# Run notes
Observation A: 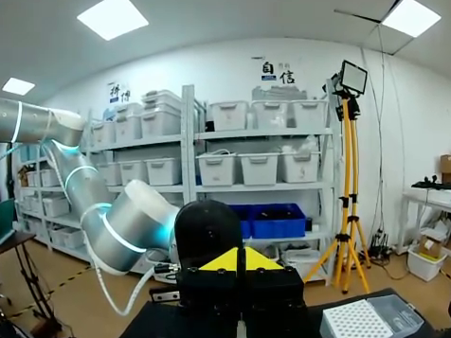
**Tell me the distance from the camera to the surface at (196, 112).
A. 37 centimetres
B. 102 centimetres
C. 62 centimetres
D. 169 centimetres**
D

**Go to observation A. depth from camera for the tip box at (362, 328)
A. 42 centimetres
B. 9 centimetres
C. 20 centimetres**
C

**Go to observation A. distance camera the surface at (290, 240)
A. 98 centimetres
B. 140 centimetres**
B

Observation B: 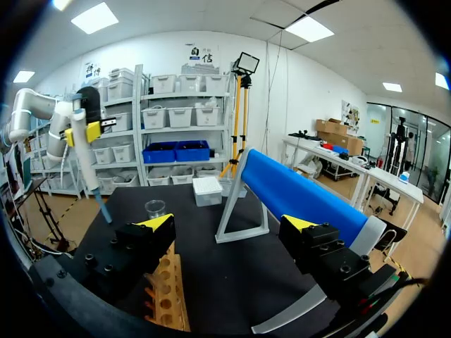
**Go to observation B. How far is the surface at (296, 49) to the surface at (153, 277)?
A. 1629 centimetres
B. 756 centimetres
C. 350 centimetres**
C

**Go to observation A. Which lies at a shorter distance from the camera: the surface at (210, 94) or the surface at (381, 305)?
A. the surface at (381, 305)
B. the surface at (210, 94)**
A

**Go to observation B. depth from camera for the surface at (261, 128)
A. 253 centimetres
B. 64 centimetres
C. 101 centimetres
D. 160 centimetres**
A

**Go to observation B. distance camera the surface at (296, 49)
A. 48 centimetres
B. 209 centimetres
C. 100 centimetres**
B

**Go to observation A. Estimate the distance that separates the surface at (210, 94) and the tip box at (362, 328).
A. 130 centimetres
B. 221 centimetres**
B

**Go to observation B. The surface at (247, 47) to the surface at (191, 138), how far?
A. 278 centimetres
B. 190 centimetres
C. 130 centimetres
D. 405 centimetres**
B

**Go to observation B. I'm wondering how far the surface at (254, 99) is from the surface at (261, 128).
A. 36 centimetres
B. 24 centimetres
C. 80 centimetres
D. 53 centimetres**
D

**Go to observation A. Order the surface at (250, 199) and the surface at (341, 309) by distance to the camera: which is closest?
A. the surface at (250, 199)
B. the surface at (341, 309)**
B

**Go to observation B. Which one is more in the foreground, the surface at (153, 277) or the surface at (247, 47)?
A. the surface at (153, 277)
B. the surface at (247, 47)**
A

